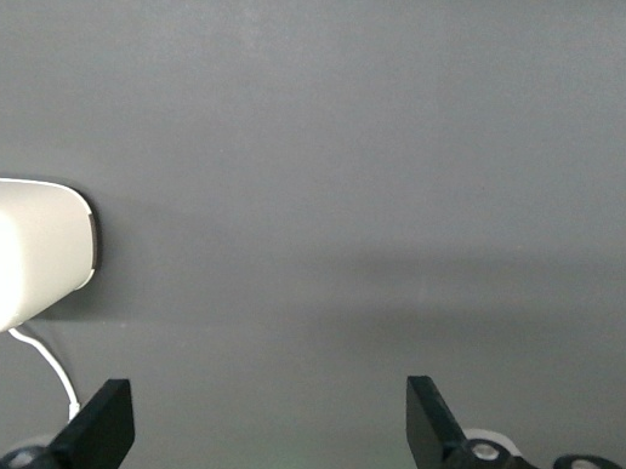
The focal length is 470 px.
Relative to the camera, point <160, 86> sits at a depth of 0.527 m.
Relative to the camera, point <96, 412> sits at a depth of 0.127 m.
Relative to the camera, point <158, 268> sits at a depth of 0.578 m.
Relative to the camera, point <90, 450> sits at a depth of 0.121 m.
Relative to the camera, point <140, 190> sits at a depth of 0.556 m.
